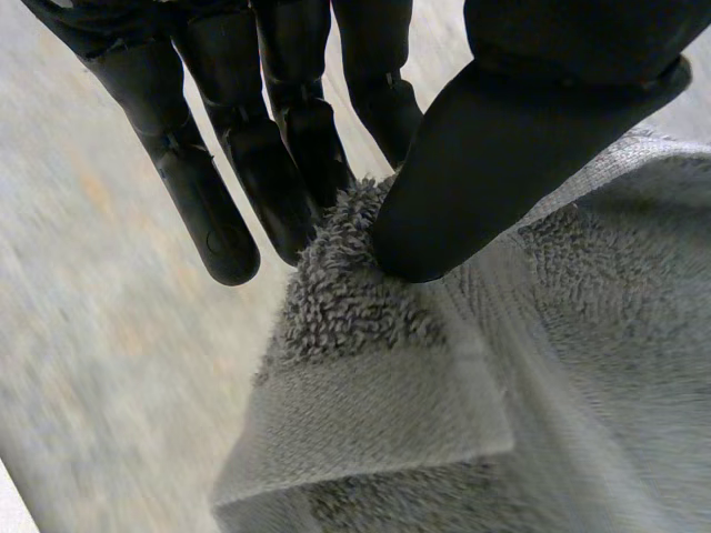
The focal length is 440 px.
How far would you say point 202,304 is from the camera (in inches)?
20.97

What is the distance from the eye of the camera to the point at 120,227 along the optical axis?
0.53m

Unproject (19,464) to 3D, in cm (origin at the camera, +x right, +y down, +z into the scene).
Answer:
(-38.2, 22.1, 49.1)

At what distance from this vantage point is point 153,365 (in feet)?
1.70

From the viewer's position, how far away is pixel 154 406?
1.685 ft

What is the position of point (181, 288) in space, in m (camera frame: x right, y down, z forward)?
(-0.214, 0.022, 0.532)

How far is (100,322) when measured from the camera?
0.52 meters

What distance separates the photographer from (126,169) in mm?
541

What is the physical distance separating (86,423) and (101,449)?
3.5 cm

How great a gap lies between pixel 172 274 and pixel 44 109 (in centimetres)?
26.2

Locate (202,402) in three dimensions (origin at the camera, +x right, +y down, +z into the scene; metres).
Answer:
(-0.184, 0.159, 0.521)

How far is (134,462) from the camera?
1.656 feet

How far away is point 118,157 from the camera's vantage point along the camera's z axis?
541 mm

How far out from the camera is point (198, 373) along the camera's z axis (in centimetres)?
52.4

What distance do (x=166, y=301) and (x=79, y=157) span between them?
0.21 metres

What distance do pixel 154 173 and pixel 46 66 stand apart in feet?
0.63

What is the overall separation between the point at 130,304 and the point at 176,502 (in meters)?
0.24

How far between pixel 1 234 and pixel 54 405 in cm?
21.4
